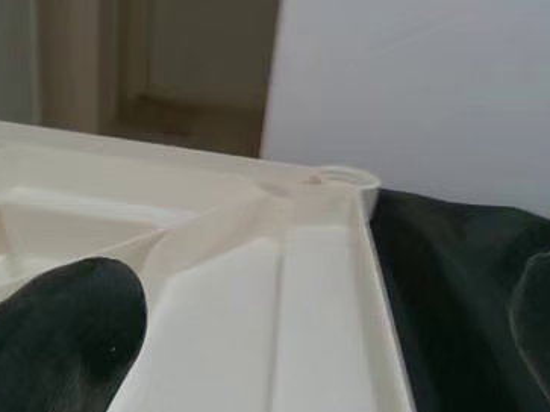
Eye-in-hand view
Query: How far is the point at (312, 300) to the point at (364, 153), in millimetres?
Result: 337 millimetres
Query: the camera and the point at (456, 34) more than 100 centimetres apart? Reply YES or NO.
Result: NO
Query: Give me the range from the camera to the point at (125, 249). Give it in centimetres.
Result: 33.0 centimetres
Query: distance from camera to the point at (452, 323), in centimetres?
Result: 33.4 centimetres
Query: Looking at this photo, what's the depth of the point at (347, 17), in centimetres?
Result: 58.7 centimetres
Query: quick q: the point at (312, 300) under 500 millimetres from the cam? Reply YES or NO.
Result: YES
